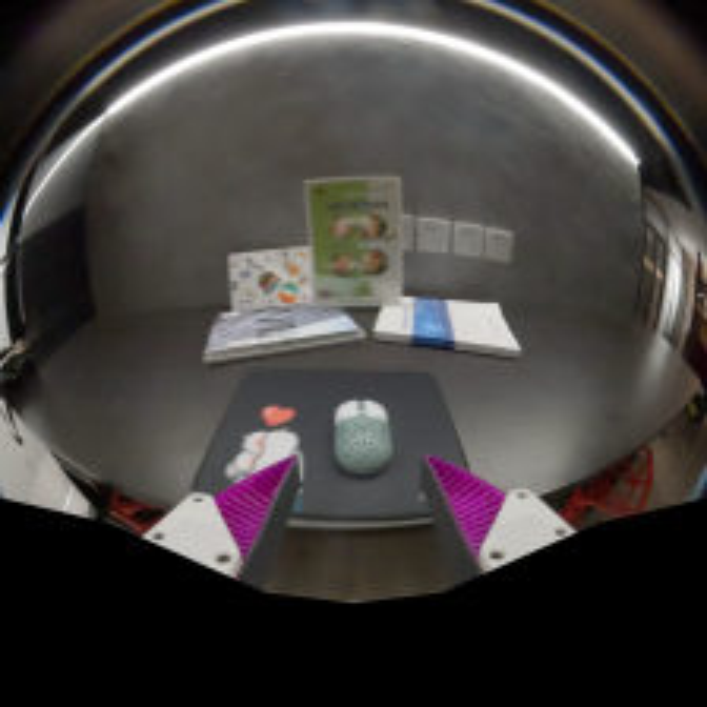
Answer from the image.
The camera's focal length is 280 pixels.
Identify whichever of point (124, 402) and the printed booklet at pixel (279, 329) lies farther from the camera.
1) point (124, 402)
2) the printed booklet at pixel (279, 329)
2
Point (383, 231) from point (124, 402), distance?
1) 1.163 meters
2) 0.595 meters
2
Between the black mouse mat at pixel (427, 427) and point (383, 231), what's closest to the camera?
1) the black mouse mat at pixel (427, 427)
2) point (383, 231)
1
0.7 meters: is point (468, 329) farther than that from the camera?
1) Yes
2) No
2
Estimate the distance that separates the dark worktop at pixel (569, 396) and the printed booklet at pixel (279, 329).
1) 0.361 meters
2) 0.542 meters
2
